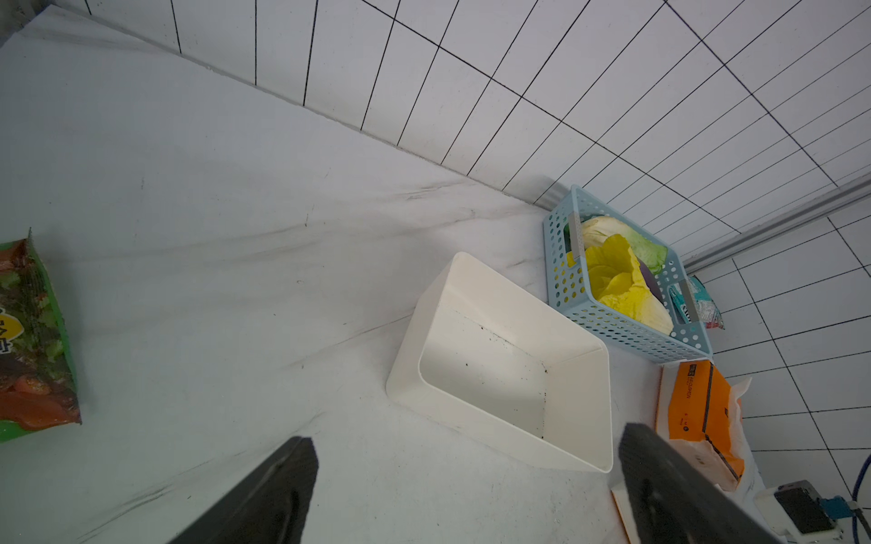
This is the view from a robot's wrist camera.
Q1. What depth would a depth sensor at the camera report for the blue perforated basket at [570, 297], in meters? Leave out the unit.
A1. 0.429

Q2. The blue perforated basket at [570, 297] — left of the gripper or not? True or false?
A2. False

